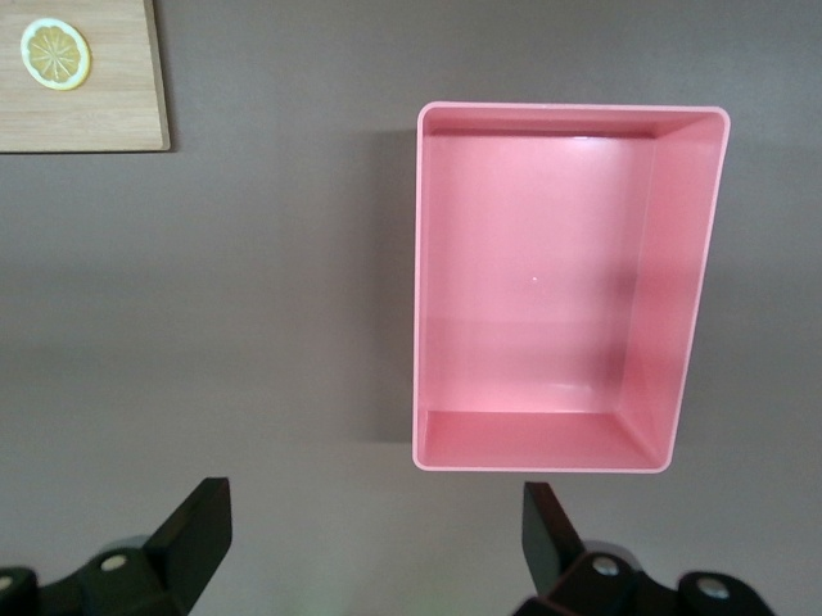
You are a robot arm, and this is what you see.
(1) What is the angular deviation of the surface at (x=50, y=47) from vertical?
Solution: 90°
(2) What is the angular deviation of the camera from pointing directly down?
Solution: 16°
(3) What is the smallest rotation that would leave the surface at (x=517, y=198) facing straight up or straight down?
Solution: 0°
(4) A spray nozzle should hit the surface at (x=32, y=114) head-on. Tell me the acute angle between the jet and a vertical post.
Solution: 3°
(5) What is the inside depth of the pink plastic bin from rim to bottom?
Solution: 9.7 cm
